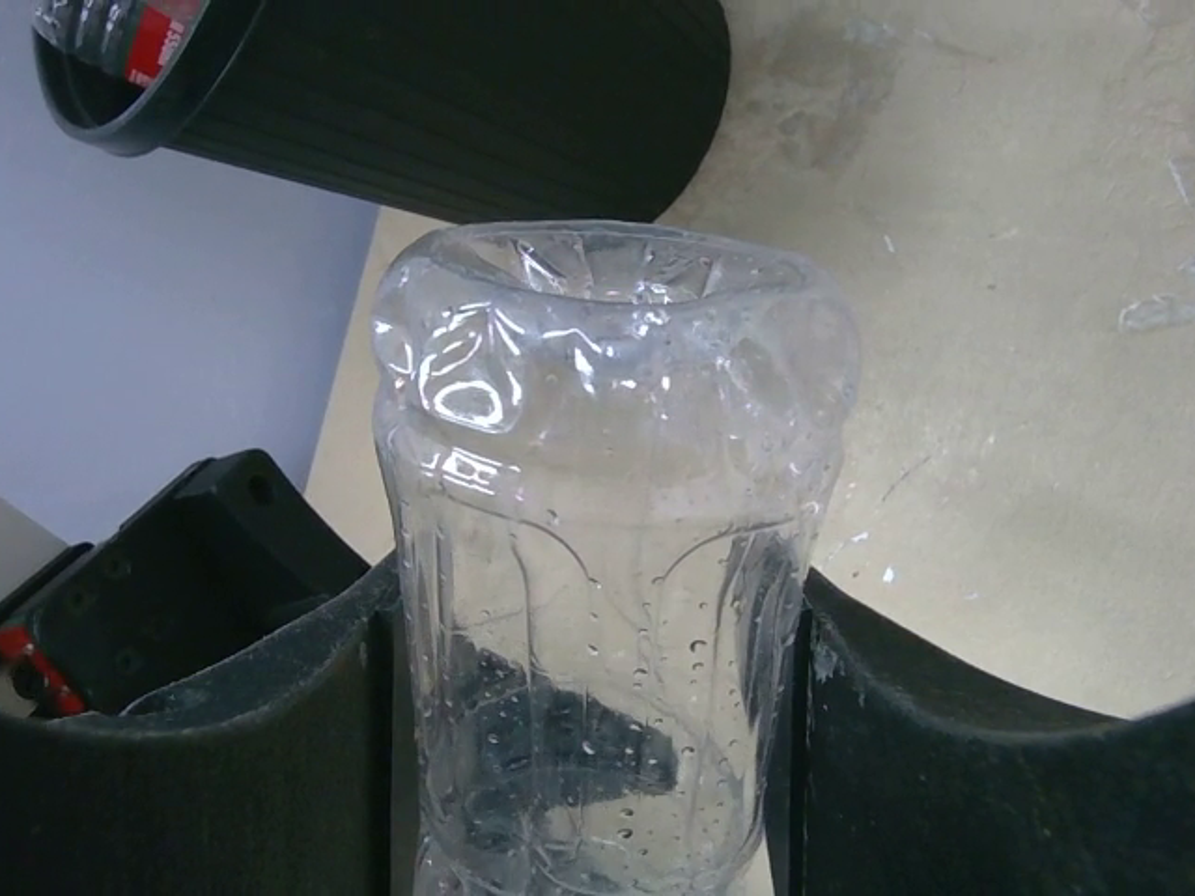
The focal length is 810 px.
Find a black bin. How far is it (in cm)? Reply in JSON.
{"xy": [463, 111], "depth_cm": 33.6}
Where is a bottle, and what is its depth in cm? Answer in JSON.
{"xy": [124, 36], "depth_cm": 34.1}
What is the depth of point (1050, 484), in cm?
33.3
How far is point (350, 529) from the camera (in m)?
0.648
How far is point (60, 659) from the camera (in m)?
0.140
